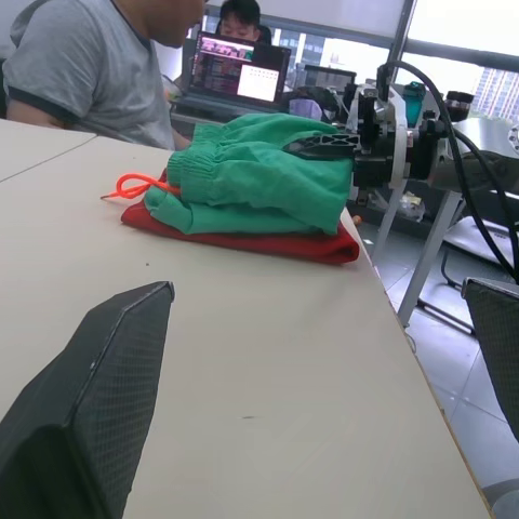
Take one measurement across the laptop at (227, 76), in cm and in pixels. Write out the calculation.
Actual size ≈ 30.0 cm
Endpoints: (191, 69), (283, 87)
Size in pixels = √((283 − 191)² + (87 − 69)²) = 94 px
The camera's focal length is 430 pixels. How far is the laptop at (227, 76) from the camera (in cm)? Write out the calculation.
Depth = focal length × actual size / size in pixels = 430 × 30.0 / 94 = 137.2 cm
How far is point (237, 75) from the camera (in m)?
1.361
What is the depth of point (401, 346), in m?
0.314
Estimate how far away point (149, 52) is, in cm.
91.5
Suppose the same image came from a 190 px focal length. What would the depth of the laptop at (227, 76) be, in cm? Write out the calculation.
Depth = focal length × actual size / size in pixels = 190 × 30.0 / 94 = 60.6 cm
